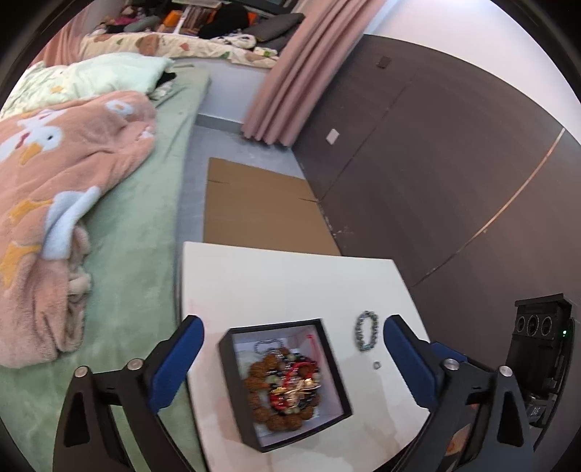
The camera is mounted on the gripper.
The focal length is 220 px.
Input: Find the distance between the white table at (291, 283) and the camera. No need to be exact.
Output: about 0.32 m
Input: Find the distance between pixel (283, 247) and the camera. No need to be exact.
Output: about 1.01 m
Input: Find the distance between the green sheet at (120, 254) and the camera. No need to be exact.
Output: about 0.22 m
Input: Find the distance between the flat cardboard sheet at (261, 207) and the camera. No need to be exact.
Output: about 1.12 m
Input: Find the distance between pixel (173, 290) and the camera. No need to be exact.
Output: about 0.24 m
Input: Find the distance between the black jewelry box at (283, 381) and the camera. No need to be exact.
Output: about 0.20 m
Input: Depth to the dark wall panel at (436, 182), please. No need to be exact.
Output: about 0.71 m
